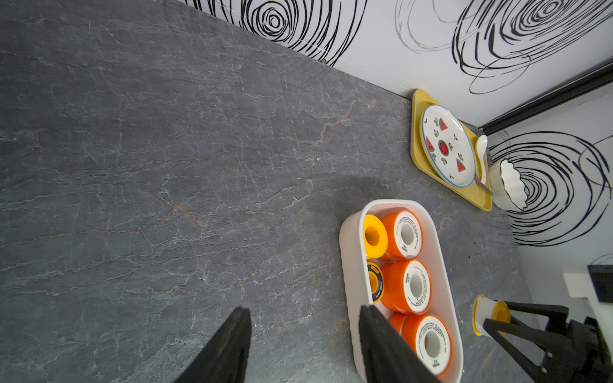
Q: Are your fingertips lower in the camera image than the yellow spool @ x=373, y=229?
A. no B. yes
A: B
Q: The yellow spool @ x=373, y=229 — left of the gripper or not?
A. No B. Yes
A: A
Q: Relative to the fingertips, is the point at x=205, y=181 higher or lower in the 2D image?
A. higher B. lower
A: A
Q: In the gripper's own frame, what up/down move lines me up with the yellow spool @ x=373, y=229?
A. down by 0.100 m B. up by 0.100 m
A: A
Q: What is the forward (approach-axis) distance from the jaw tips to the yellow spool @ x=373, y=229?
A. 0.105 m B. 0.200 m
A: B
